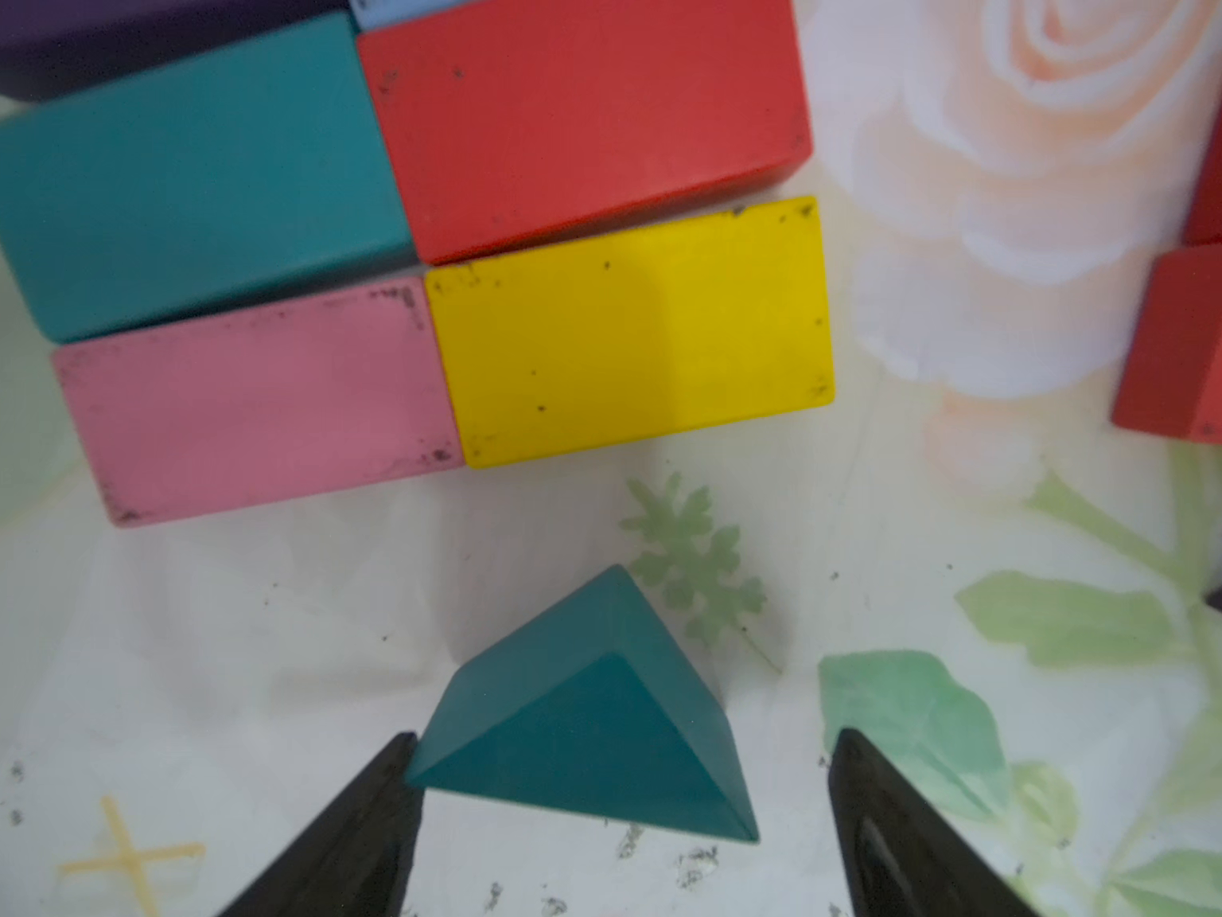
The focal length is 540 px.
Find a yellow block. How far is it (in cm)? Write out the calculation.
Position in the image: (642, 333)
Endpoints: (445, 370), (827, 298)
Size in pixels = sqrt((827 - 445)**2 + (370 - 298)**2) = 389 px
Actual size ~ 6.0 cm
Depth = focal length * actual size / size in pixels = 540 * 6.0 / 389 = 8.3 cm
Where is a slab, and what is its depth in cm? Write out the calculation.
Position in the image: (286, 399)
Endpoints: (81, 441), (441, 370)
Size in pixels = sqrt((441 - 81)**2 + (441 - 370)**2) = 367 px
Actual size ~ 5.8 cm
Depth = focal length * actual size / size in pixels = 540 * 5.8 / 367 = 8.5 cm
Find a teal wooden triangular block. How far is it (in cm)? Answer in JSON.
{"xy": [578, 721], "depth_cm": 8.0}
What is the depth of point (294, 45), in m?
0.07
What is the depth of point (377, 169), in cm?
7.7
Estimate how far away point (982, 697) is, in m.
0.11
